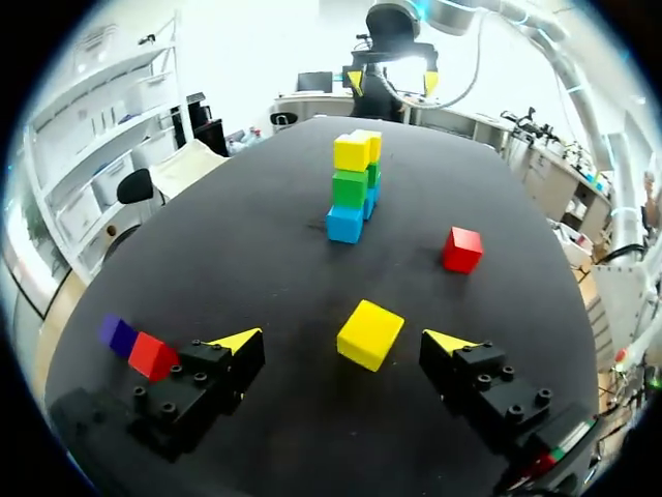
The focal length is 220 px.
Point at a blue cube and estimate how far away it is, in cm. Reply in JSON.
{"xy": [343, 222], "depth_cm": 20.3}
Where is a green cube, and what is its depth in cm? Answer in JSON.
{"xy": [350, 185], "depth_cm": 19.3}
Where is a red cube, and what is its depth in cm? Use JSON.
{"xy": [462, 251], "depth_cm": 17.4}
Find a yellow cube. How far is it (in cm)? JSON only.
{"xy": [368, 333], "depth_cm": 12.1}
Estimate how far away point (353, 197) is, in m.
0.200
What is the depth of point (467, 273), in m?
0.191
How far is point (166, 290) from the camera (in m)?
0.170
